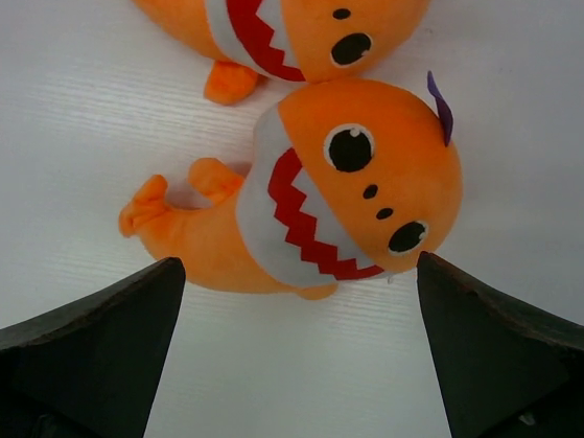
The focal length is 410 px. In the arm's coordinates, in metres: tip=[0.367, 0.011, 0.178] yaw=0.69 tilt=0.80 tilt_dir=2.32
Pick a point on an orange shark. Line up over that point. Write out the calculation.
Orange shark: pixel (349, 191)
Going straight down, the gripper lands at: (310, 240)
Error right in the image ≈ 0.019 m
Error up in the image ≈ 0.025 m
Image right, in the arm's axes = (cos(yaw), sin(yaw)) = (cos(0.69), sin(0.69)) = (0.771, 0.637)
Image up, in the arm's axes = (-sin(yaw), cos(yaw)) = (-0.637, 0.771)
Move = error right × image right + error up × image up = 0.019 × (0.771, 0.637) + 0.025 × (-0.637, 0.771) = (-0.001, 0.031) m
New position = tip + move = (0.367, 0.011) + (-0.001, 0.031) = (0.366, 0.042) m
Distance to move = √((-0.001)² + 0.031²) = 0.031 m
Already lined up (within 0.02 m)? 0.031 ≥ 0.02, so no
